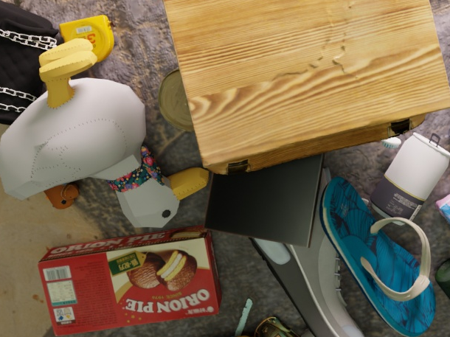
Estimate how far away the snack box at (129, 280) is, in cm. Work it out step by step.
Edges: (44, 295), (217, 270)
Actual size ≈ 24.4 cm
Apparent size = √((217 − 44)² + (295 − 270)²) = 175 px
Focal length ≈ 680 px
Depth = focal length × actual size ÷ apparent size = 680 × 24.4 ÷ 175 = 94.8 cm
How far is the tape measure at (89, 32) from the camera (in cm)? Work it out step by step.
Edges: (62, 37), (114, 37)
Actual size ≈ 6.8 cm
Apparent size = 114 − 62 = 52 px
Depth = focal length × actual size ÷ apparent size = 680 × 6.8 ÷ 52 = 88.9 cm
